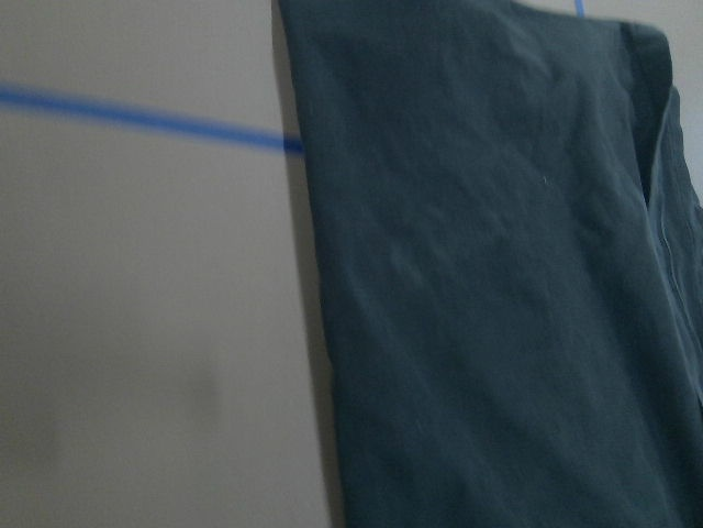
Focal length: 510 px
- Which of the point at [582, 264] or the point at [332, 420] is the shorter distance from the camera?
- The point at [332, 420].
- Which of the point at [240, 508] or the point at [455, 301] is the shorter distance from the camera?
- The point at [240, 508].
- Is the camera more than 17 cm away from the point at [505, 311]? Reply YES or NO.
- YES.
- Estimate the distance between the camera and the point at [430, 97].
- Around 30.2 cm.
